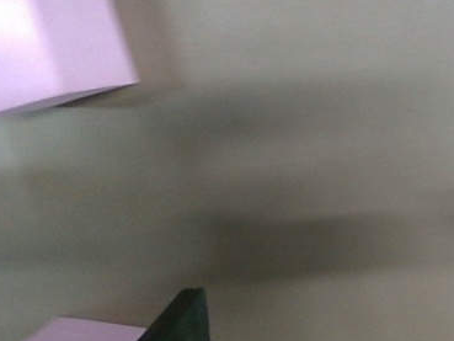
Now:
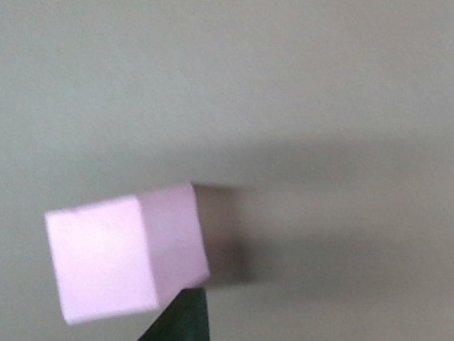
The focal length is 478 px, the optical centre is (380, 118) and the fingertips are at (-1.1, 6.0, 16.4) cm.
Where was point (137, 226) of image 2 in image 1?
out of view
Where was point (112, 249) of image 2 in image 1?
out of view
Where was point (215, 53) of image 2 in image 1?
out of view
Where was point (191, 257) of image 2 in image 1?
[107, 57]
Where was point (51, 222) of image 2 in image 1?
out of view
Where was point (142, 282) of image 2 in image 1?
[38, 70]
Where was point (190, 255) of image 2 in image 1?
[105, 54]
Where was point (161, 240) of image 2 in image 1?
[62, 26]
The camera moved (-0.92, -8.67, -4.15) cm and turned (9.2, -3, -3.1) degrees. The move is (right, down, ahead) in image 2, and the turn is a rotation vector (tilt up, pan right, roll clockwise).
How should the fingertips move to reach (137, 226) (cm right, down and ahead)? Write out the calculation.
In image 1: out of view, so can't triangulate
Depth ≈ 26.3 cm
Right of the camera = (x − centre x) × depth / focal length = (137 − 380) × 26.3 / 478 = -13.4 cm
Down from the camera = (y − centre y) × depth / focal length = (226 − 118) × 26.3 / 478 = 5.9 cm
Offset = (right, down, depth) − fingertips = (-13.4, 5.9, 26.3) − (-1.1, 6.0, 16.4) = (-12.3, -0.1, 9.9) cm
Would closing now pinch that exact spot? no
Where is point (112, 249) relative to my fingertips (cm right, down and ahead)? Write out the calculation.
In image 1: out of view, so can't triangulate
Depth ≈ 26.5 cm
Right of the camera = (x − centre x) × depth / focal length = (112 − 380) × 26.5 / 478 = -14.9 cm
Down from the camera = (y − centre y) × depth / focal length = (249 − 118) × 26.5 / 478 = 7.3 cm
Offset = (right, down, depth) − fingertips = (-14.9, 7.3, 26.5) − (-1.1, 6.0, 16.4) = (-13.8, 1.3, 10.1) cm
Would closing now pinch that exact spot? no
